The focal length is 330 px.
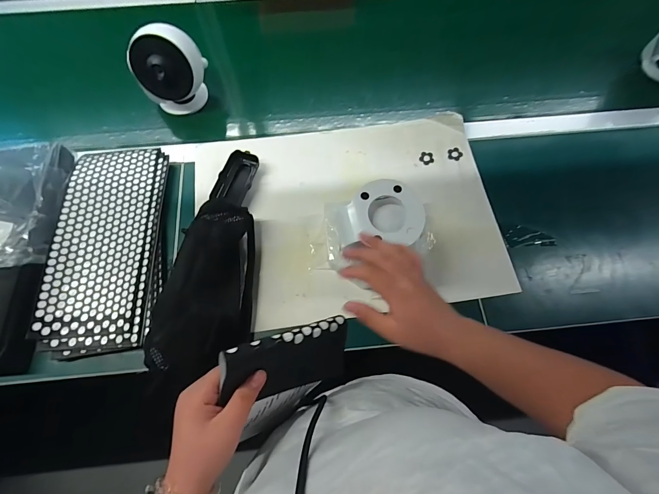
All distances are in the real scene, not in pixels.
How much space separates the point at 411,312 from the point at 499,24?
0.753m

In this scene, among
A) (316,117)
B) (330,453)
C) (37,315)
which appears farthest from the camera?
(316,117)

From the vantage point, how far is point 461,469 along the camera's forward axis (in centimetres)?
19.8

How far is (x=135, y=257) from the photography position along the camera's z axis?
0.506 metres

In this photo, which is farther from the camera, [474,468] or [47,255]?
[47,255]

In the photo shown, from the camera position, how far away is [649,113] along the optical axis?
617 millimetres

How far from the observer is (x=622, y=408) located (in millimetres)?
260

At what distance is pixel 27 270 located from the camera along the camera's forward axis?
467 millimetres

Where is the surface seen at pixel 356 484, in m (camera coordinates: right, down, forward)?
(0.017, 0.151, 0.208)

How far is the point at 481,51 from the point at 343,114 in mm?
371

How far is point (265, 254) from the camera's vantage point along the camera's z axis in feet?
1.712

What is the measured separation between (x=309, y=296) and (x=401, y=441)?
0.295m

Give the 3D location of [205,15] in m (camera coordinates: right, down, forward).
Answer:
(-0.324, -0.607, 0.856)

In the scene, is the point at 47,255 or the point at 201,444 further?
the point at 47,255

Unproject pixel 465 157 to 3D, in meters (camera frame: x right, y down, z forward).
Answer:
(0.245, -0.162, 0.591)

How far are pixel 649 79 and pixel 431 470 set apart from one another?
96.4cm

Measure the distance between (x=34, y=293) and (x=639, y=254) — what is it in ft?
3.100

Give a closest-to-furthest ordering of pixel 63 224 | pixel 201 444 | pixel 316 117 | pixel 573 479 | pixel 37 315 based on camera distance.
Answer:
pixel 573 479
pixel 201 444
pixel 37 315
pixel 63 224
pixel 316 117

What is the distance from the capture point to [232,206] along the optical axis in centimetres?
45.3

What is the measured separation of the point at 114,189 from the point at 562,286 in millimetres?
740

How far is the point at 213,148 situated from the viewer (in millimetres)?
582

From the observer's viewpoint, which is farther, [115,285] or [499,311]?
[499,311]

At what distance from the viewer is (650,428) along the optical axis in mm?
237
